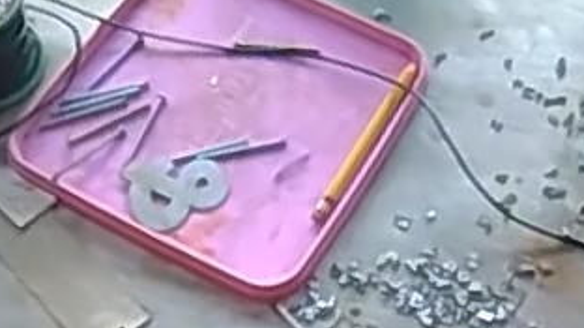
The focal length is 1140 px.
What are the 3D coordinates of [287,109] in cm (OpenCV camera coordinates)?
(-0.3, -3.1, 65.5)

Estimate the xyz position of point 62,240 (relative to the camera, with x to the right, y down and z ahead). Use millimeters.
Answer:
(-122, 41, 615)

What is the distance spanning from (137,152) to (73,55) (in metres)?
0.075

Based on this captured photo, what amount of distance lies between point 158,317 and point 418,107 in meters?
0.189

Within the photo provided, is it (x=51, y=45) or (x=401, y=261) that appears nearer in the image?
(x=401, y=261)

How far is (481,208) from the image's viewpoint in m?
0.621

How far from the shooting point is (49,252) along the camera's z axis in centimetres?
61.2

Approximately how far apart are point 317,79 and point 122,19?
0.124m

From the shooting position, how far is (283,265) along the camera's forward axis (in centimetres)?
60.2

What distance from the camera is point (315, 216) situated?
24.18 inches

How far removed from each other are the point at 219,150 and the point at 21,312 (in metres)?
0.137

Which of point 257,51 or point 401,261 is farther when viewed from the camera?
point 257,51

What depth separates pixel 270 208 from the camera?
2.039 ft

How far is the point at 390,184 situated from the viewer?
2.061 feet

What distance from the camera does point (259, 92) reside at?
664 mm

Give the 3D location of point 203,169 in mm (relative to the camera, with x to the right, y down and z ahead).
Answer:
(-49, 3, 636)

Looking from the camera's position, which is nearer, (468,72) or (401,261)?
(401,261)

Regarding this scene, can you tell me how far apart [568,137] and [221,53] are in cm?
20.8

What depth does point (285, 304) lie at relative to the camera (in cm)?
59.1

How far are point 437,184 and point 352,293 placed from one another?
0.080m

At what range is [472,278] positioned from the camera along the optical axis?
1.968 feet
